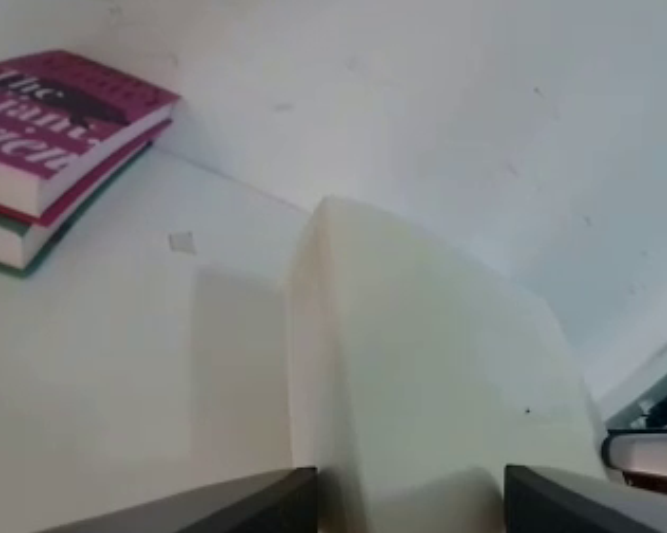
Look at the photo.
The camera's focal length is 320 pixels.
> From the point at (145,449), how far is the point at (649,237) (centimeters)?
93.4 cm
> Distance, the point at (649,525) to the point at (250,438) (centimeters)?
18.8 cm
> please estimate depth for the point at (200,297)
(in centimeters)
24.1 cm
